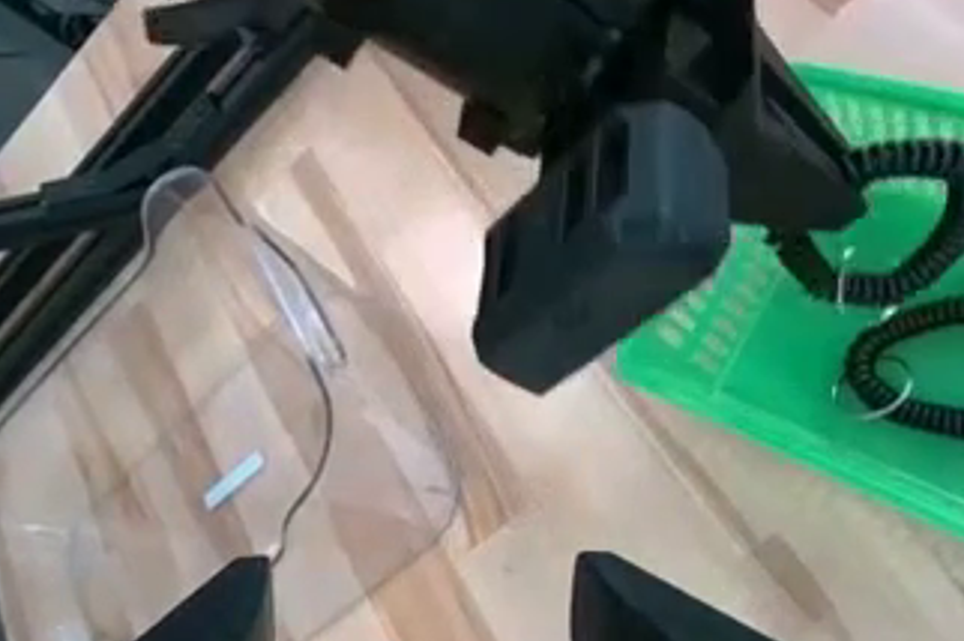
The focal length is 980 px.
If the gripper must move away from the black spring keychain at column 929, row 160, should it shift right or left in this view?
Left
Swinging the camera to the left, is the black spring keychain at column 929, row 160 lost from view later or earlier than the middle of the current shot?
Earlier
